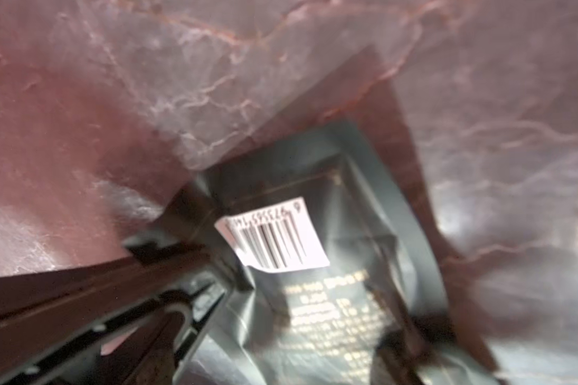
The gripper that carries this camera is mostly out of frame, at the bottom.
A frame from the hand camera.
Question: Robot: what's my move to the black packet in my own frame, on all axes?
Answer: 1.7 cm right, 2.7 cm up and 0.9 cm forward in the hand's frame.

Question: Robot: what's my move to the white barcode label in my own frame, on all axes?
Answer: 0.1 cm right, 3.0 cm up and 1.6 cm forward in the hand's frame.

